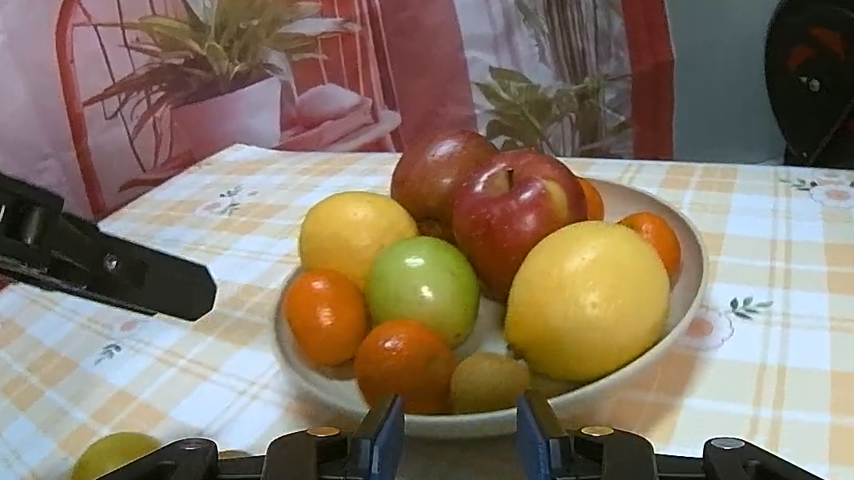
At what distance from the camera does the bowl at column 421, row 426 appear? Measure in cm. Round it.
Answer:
Around 19 cm.
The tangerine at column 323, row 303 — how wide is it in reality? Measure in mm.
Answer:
Around 34 mm.
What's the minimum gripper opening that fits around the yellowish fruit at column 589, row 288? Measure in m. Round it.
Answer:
Around 0.06 m.
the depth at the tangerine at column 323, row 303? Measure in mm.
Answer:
Around 243 mm.
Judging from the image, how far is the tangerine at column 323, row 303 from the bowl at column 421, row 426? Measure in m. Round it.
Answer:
Around 0.08 m.
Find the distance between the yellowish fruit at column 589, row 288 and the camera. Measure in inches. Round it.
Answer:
Around 8 in.
